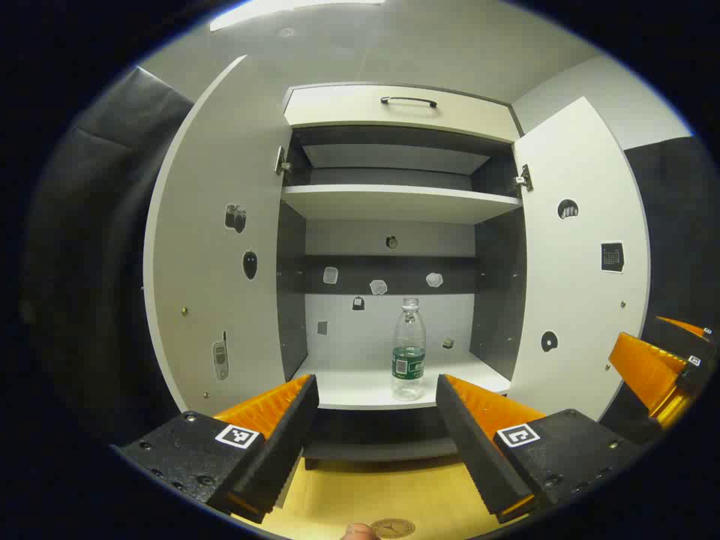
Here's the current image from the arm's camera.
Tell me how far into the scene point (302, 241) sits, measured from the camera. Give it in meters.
Approximately 0.612 m.
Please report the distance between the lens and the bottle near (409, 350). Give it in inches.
Approximately 15.5 in.
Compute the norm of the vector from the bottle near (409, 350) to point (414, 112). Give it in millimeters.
Approximately 517 mm.
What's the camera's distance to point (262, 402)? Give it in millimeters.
Approximately 104 mm.
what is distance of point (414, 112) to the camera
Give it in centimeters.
Approximately 36.7 cm.
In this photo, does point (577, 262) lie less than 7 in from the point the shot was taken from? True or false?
False.
